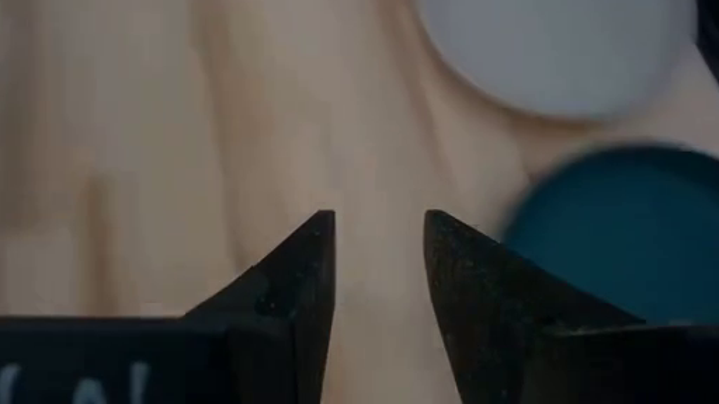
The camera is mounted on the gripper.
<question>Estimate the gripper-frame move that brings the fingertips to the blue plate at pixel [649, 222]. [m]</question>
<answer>Right: 0.173 metres, then down: 0.075 metres, then forward: 0.147 metres.</answer>
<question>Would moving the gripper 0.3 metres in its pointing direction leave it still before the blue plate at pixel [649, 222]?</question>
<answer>No.</answer>
